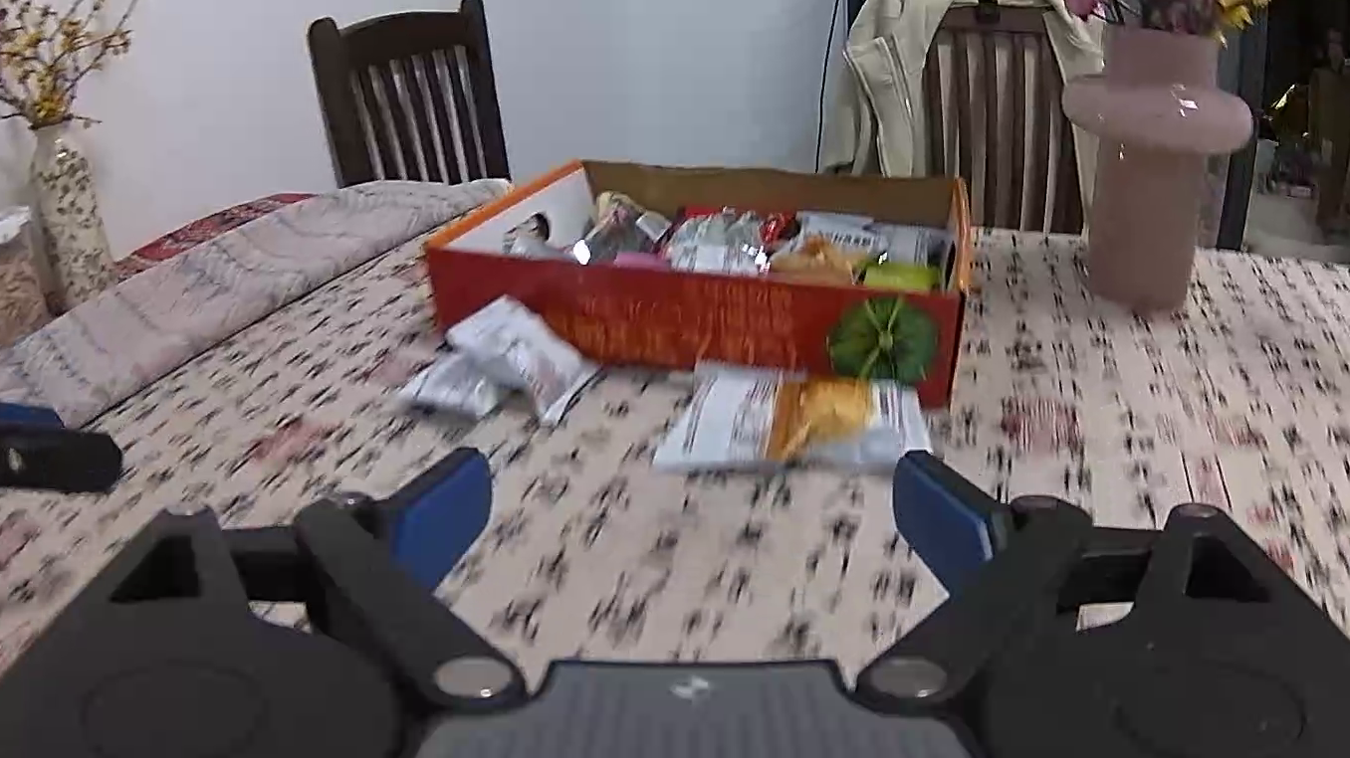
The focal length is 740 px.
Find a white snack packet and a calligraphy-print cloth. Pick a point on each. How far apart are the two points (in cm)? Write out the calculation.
White snack packet: at (733, 423), depth ≈ 35.0 cm
Calligraphy-print cloth: at (600, 553), depth ≈ 28.9 cm
Offset in the image plane ≈ 7.2 cm
Depth offset = 35.0 − 28.9 = 6.1 cm
Distance = √(offset in the image plane² + depth offset²) = √(7.2² + 6.1²) = 9.4 cm
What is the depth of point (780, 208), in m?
0.590
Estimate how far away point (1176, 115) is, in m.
0.402
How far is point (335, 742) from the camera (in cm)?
4.4
